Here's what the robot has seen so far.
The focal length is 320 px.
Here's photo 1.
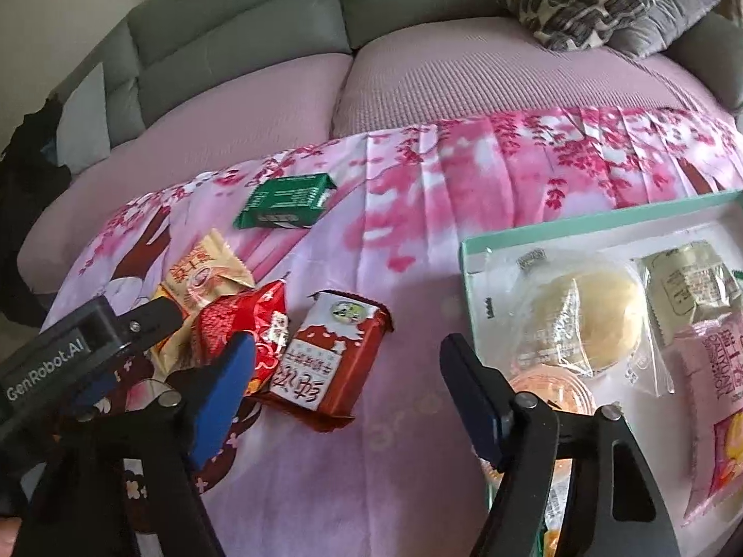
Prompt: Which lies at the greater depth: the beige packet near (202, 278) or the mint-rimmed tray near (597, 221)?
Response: That would be the beige packet.

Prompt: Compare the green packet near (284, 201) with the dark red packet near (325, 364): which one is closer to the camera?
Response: The dark red packet is closer to the camera.

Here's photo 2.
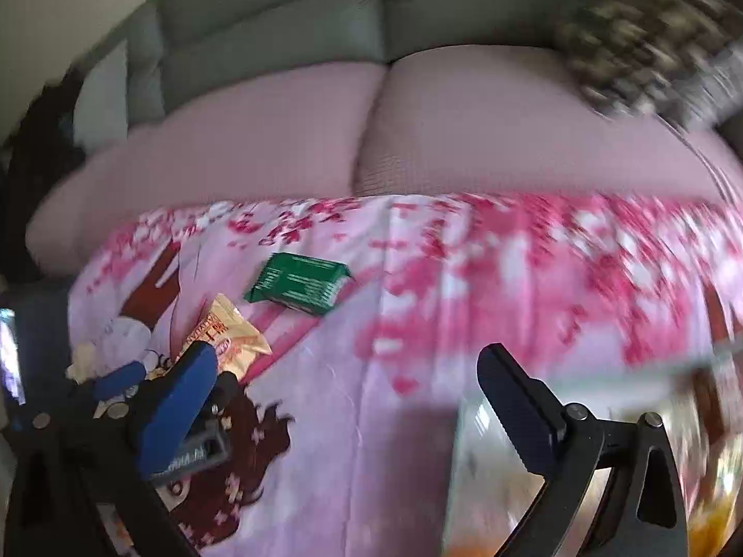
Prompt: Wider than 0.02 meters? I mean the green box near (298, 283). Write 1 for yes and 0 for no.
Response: 1

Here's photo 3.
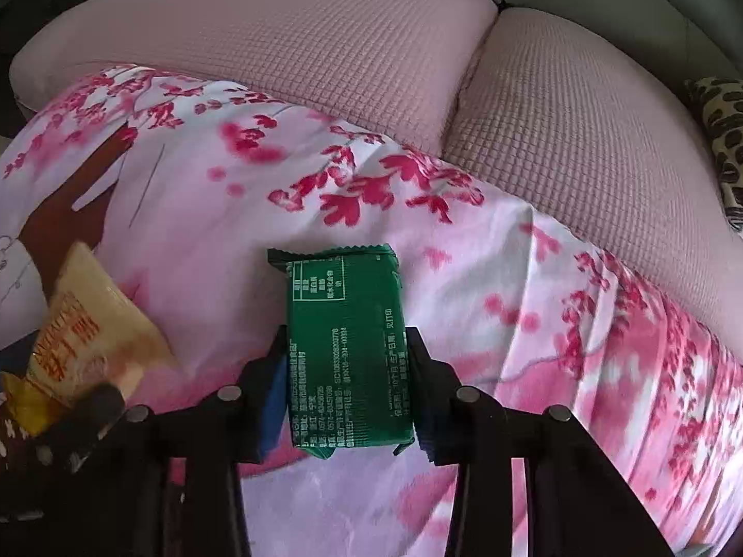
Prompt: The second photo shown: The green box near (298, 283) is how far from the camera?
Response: Depth: 0.240 meters.

